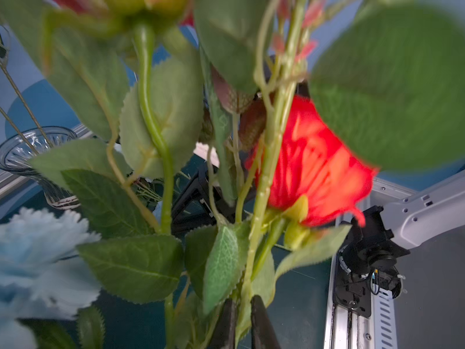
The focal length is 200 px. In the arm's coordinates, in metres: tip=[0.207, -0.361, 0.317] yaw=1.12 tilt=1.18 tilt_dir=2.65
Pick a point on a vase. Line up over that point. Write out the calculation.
Vase: at (12, 153)
Going straight down, the gripper lands at: (226, 345)
Error right in the image ≈ -0.312 m
Error up in the image ≈ 0.186 m
Image right, in the arm's axes = (cos(yaw), sin(yaw)) = (cos(1.12), sin(1.12)) = (0.436, 0.900)
Image up, in the arm's axes = (-sin(yaw), cos(yaw)) = (-0.900, 0.436)
Move = error right · image right + error up · image up = -0.312 · (0.436, 0.900) + 0.186 · (-0.900, 0.436) = (-0.303, -0.200) m
Target = tip + move = (0.207, -0.361) + (-0.303, -0.200) = (-0.096, -0.561) m
Length of the move = √((-0.303)² + (-0.200)²) = 0.363 m
Lined up to begin with (within 0.02 m)? 0.363 ≥ 0.02, so no
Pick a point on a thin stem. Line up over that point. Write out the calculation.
Thin stem: at (22, 136)
Going straight down, the gripper lands at: (226, 345)
Error right in the image ≈ -0.306 m
Error up in the image ≈ 0.208 m
Image right, in the arm's axes = (cos(yaw), sin(yaw)) = (cos(1.12), sin(1.12)) = (0.436, 0.900)
Image up, in the arm's axes = (-sin(yaw), cos(yaw)) = (-0.900, 0.436)
Move = error right · image right + error up · image up = -0.306 · (0.436, 0.900) + 0.208 · (-0.900, 0.436) = (-0.321, -0.185) m
Target = tip + move = (0.207, -0.361) + (-0.321, -0.185) = (-0.114, -0.546) m
Length of the move = √((-0.321)² + (-0.185)²) = 0.370 m
Lined up to begin with (within 0.02 m)? 0.370 ≥ 0.02, so no
